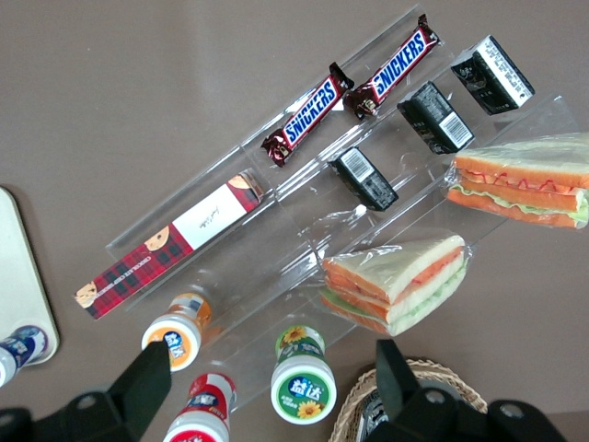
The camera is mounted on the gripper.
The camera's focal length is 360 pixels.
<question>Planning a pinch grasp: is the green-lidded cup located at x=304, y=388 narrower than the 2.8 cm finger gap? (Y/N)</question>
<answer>N</answer>
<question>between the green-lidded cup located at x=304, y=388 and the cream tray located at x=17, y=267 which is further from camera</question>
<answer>The cream tray</answer>
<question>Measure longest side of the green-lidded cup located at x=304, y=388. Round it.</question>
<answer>Approx. 9 cm</answer>
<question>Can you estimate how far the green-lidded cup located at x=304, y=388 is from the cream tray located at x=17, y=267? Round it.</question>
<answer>Approx. 46 cm</answer>
